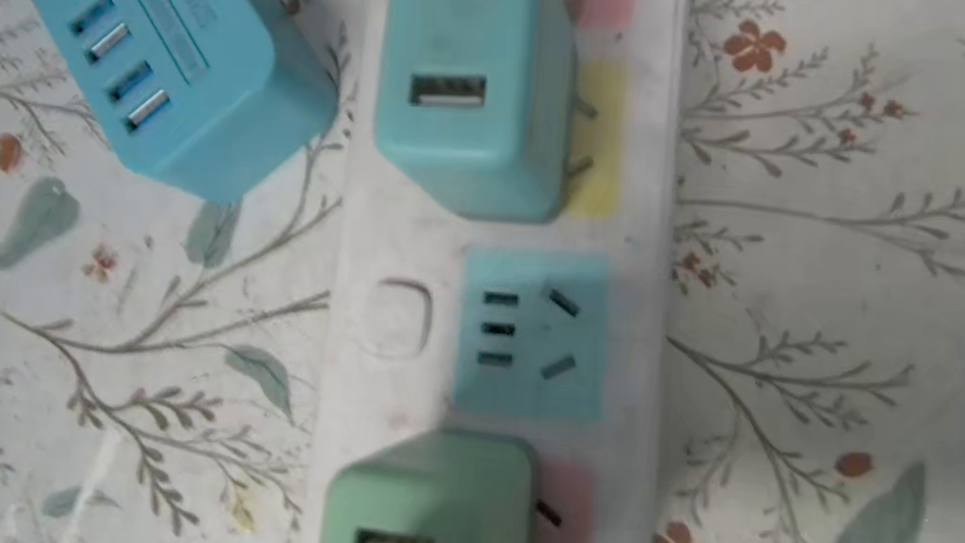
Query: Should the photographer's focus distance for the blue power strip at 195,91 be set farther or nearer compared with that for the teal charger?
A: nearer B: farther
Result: B
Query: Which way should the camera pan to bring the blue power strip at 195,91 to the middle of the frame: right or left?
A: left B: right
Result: A
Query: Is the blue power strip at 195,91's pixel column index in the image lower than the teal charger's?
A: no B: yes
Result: B
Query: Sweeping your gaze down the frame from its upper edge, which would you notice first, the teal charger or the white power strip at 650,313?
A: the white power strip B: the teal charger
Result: B
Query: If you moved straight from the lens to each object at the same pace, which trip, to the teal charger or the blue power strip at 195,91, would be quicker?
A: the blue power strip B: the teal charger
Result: B
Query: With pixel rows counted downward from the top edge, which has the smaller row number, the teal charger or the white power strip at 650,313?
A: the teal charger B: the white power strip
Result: A
